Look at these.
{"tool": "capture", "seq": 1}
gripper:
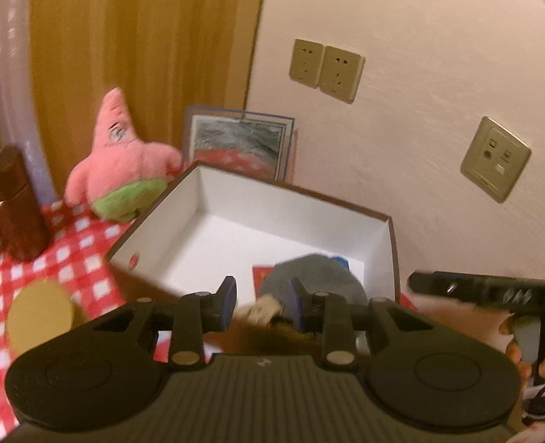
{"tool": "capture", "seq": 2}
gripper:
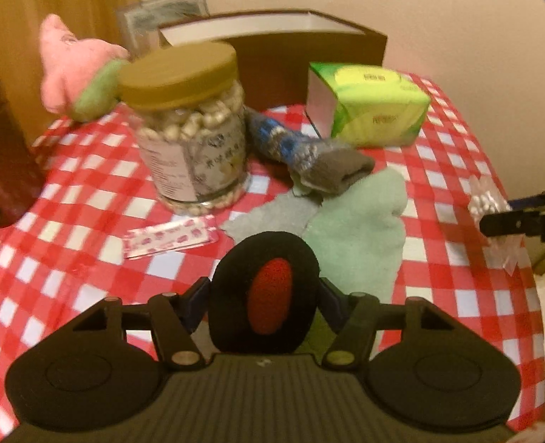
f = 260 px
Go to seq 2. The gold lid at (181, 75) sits 14.4 centimeters from the camera.
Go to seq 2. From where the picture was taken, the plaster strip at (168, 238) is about 22.2 centimeters away.
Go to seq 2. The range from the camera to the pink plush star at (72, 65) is 27.1 centimeters.
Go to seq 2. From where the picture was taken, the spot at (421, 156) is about 31.1 centimeters away.
